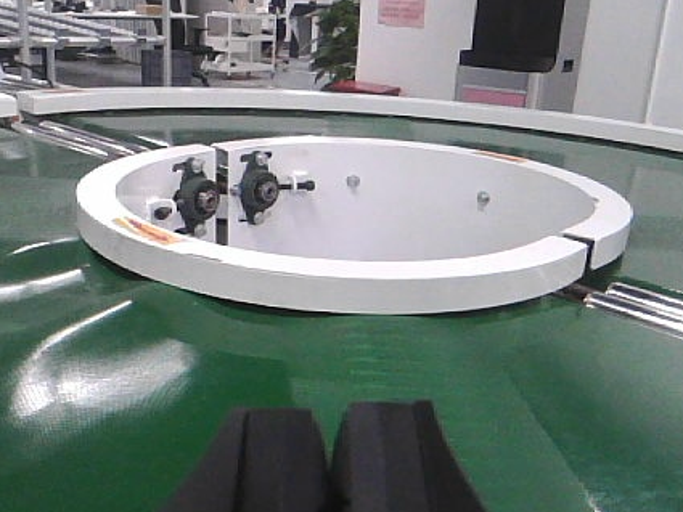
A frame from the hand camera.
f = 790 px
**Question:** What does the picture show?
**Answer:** A white ring-shaped barrier with dark metal fittings inside stands on a shiny green surface, with shelves, a plant and a white wall behind it and dark gripper fingers in front.

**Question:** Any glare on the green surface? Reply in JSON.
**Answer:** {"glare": true}

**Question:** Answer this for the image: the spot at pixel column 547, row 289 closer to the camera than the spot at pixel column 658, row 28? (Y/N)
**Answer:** Y

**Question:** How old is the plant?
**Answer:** Can't tell from the photo.

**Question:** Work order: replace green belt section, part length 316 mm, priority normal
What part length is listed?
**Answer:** The listed part length is 316 mm.

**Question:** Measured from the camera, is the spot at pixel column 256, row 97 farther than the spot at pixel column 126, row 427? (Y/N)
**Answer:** Y

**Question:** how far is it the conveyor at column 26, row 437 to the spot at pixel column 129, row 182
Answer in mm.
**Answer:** 488

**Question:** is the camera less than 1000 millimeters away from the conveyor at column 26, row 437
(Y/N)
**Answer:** Y

